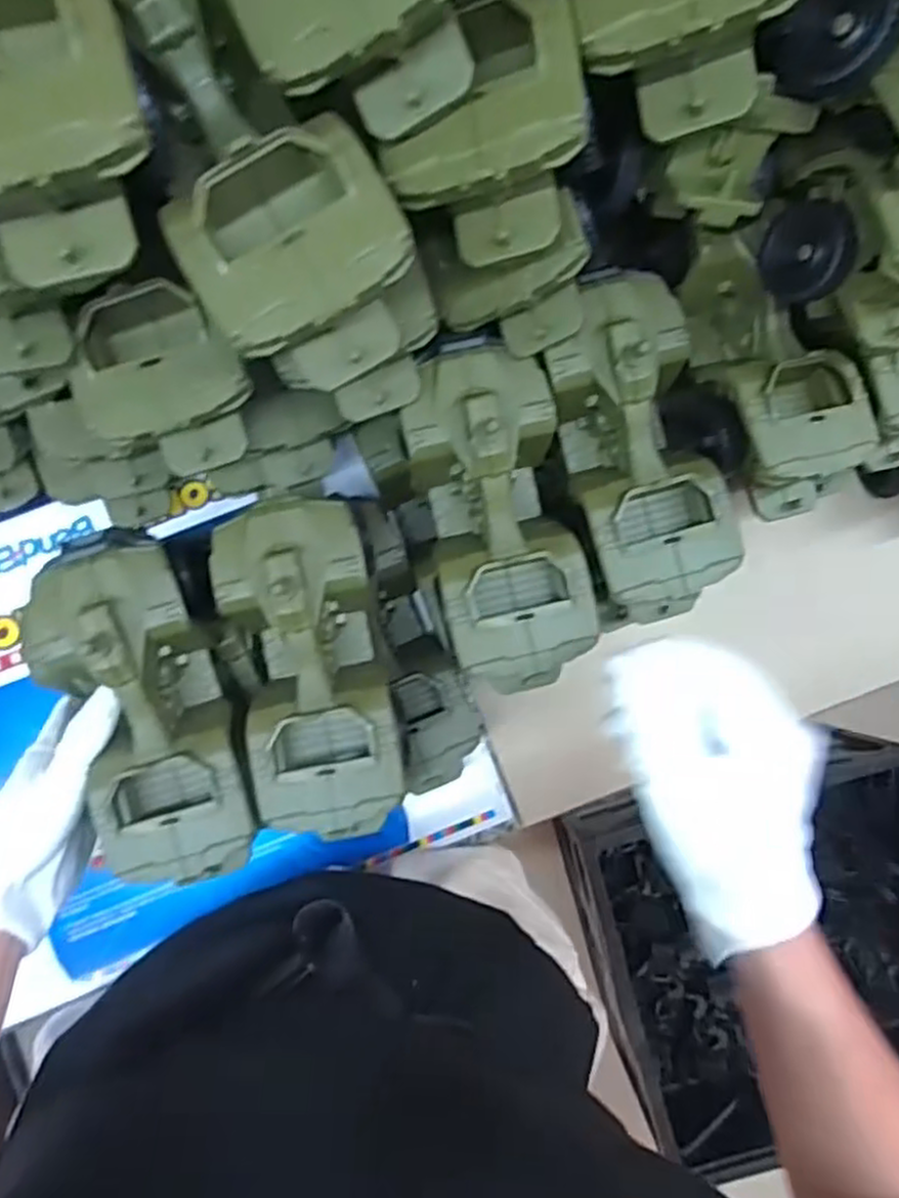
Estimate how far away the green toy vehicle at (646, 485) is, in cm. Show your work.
Opposite edges: (589, 280), (677, 615)
Actual size ≈ 19.0 cm
Size in pixels = √((677 − 589)² + (615 − 280)²) = 346 px
Focal length ≈ 760 px
Distance from the camera = focal length × actual size ÷ size in pixels = 760 × 19.0 ÷ 346 = 41.7 cm
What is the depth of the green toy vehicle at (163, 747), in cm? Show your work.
Opposite edges: (77, 546), (210, 876)
Actual size ≈ 19.1 cm
Size in pixels = √((210 − 77)² + (876 − 546)²) = 356 px
Distance from the camera = focal length × actual size ÷ size in pixels = 760 × 19.1 ÷ 356 = 40.8 cm
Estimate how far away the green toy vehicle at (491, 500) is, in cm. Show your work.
Opposite edges: (460, 343), (536, 687)
Actual size ≈ 19.2 cm
Size in pixels = √((536 − 460)² + (687 − 343)²) = 352 px
Distance from the camera = focal length × actual size ÷ size in pixels = 760 × 19.2 ÷ 352 = 41.5 cm
